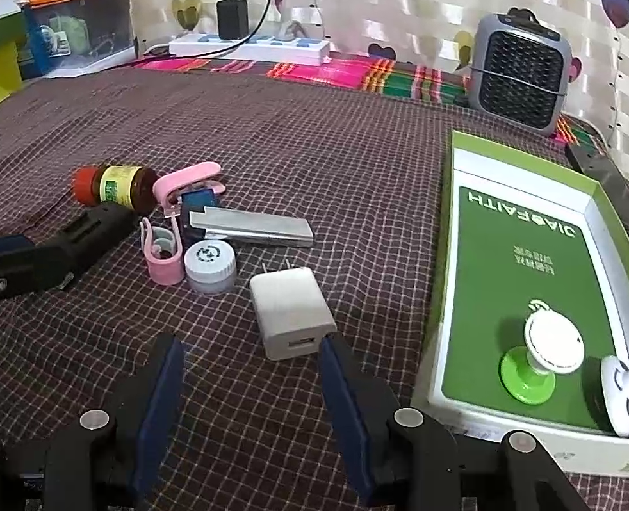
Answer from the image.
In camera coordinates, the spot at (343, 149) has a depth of 301 mm.
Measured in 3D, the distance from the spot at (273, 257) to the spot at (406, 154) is 160 mm.
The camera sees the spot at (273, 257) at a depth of 206 mm.
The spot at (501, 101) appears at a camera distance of 360 mm.
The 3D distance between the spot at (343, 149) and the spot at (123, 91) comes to 271 mm.
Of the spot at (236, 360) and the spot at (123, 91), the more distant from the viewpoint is the spot at (123, 91).
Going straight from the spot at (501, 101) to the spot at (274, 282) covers 335 mm.
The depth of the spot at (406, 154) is 304 mm.
